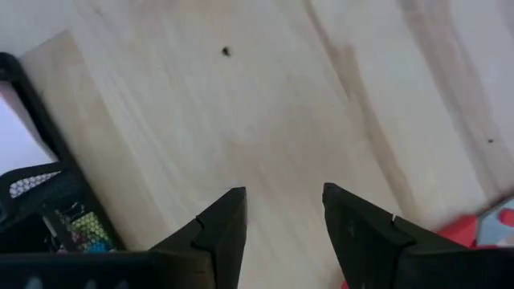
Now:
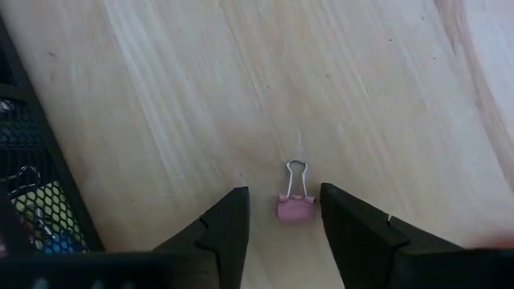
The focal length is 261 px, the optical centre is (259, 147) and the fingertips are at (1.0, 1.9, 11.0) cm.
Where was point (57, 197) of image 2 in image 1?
[95, 221]
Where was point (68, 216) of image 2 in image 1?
[102, 231]
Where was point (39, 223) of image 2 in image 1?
[89, 237]
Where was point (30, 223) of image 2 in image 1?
[83, 237]
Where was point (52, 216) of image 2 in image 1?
[95, 232]
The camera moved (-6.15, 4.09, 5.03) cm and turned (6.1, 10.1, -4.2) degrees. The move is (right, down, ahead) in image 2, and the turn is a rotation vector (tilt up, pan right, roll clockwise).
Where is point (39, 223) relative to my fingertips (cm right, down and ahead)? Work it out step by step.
Match in image 1: (89, 237)
Lens distortion: small
With the camera's turn undone = (89, 237) rotated by (-6.1, -10.1, 4.2) degrees = (-6, 269)
Parallax in y = 269 - 223 = 46 px
Pixels from centre = 269 - 147 = 122 px
Depth = (focal length · move down - pixels from centre · move ahead) / parallax = (261 · 4.09 - 122 · 5.03) / 46 = (1067.49 - 613.66) / 46 = 453.83 / 46 = 9.9 cm
Right of the camera = (x - centre x) · depth / focal length = (39 - 259) · 9.9 / 261 = -8.3 cm
Down from the camera = (y - centre y) · depth / focal length = (223 - 147) · 9.9 / 261 = 2.9 cm
Offset = (right, down, depth) - fingertips = (-8.3, 2.9, 9.9) - (1.0, 1.9, 11.0) = (-9.3, 1.0, -1.1) cm
Is that point where the fingertips would close? no
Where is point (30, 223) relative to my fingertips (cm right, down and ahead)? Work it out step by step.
Match in image 1: (83, 237)
Lens distortion: small
With the camera's turn undone = (83, 237) rotated by (-6.1, -10.1, 4.2) degrees = (-14, 269)
Parallax in y = 269 - 223 = 46 px
Pixels from centre = 269 - 147 = 122 px
Depth = (focal length · move down - pixels from centre · move ahead) / parallax = (261 · 4.09 - 122 · 5.03) / 46 = (1067.49 - 613.66) / 46 = 453.83 / 46 = 9.9 cm
Right of the camera = (x - centre x) · depth / focal length = (30 - 259) · 9.9 / 261 = -8.7 cm
Down from the camera = (y - centre y) · depth / focal length = (223 - 147) · 9.9 / 261 = 2.9 cm
Offset = (right, down, depth) - fingertips = (-8.7, 2.9, 9.9) - (1.0, 1.9, 11.0) = (-9.7, 1.0, -1.1) cm
Is that point where the fingertips would close? no
